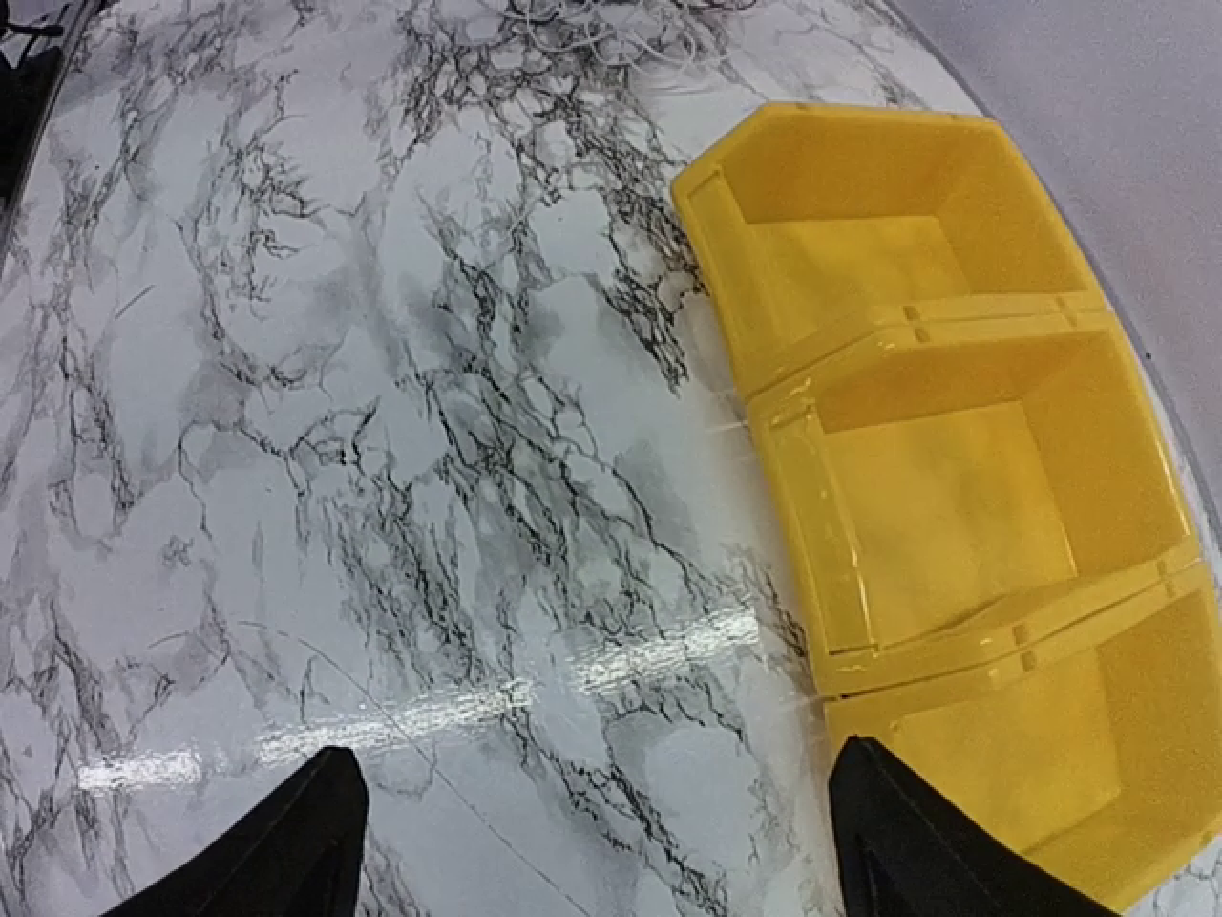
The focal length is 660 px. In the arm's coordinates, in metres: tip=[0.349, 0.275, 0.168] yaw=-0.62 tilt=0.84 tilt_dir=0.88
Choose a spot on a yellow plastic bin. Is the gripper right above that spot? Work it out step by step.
Yellow plastic bin: pixel (829, 214)
Where the gripper would land: (569, 739)
Error right in the image ≈ 0.140 m
Error up in the image ≈ 0.252 m
Image right, in the arm's axes = (cos(yaw), sin(yaw)) = (cos(-0.62), sin(-0.62)) = (0.814, -0.581)
Image up, in the arm's axes = (-sin(yaw), cos(yaw)) = (0.581, 0.814)
Move = error right × image right + error up × image up = 0.140 × (0.814, -0.581) + 0.252 × (0.581, 0.814) = (0.260, 0.124) m
Target = tip + move = (0.349, 0.275) + (0.260, 0.124) = (0.609, 0.399) m
Length of the move = √(0.260² + 0.124²) = 0.288 m
Lined up (within 0.02 m)? 0.288 ≥ 0.02, so no
